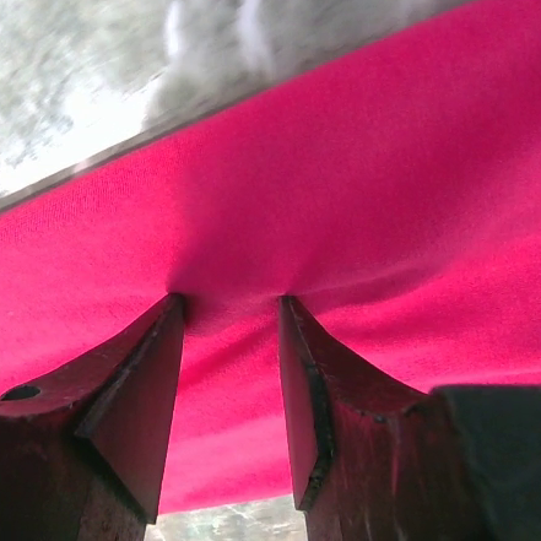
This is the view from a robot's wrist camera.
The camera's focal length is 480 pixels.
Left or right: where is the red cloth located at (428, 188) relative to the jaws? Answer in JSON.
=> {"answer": "right"}
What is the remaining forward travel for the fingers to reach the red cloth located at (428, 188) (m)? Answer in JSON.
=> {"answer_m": 0.008}
